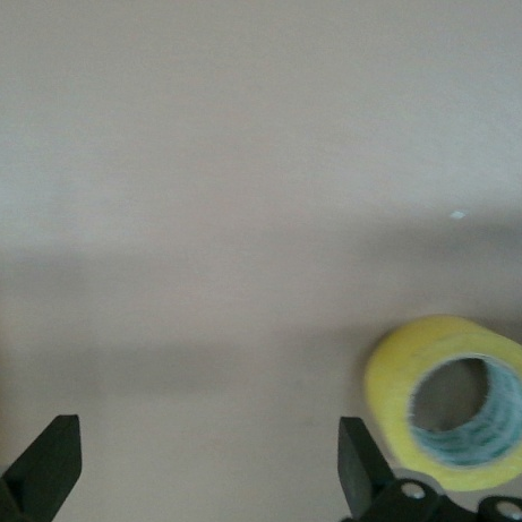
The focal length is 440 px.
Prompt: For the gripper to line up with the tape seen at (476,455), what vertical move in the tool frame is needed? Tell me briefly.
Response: Estimate: 2.7in down.

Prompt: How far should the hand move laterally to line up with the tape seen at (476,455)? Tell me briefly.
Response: About 6.7in to the right.

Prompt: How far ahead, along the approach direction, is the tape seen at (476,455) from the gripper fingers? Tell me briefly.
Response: About 4.8in.

